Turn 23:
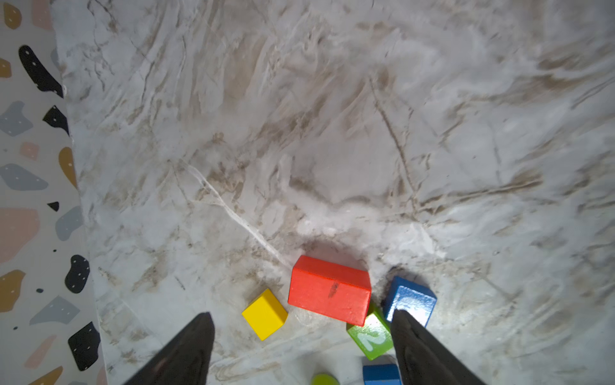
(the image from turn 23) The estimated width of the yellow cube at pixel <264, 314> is three centimetres.
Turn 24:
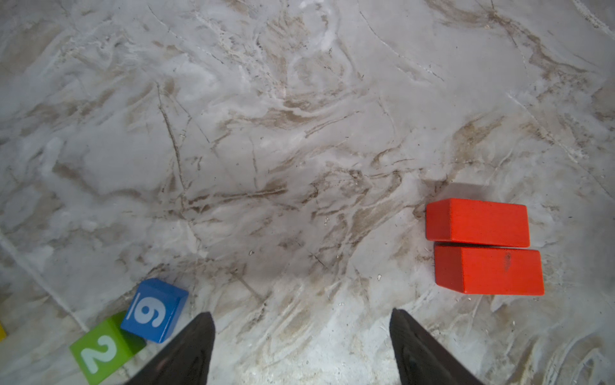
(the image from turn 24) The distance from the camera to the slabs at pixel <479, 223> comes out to fifteen centimetres.
